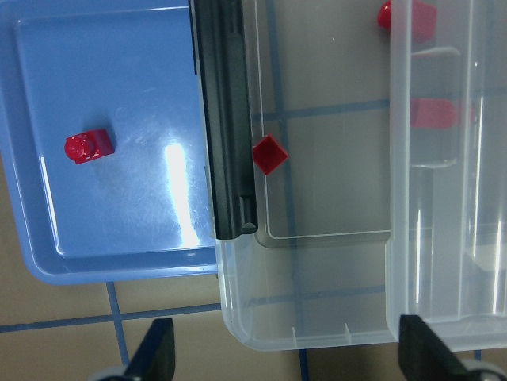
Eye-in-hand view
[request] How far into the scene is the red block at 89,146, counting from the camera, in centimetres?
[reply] 39.1 centimetres
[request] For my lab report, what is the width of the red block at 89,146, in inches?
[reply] 1.2 inches
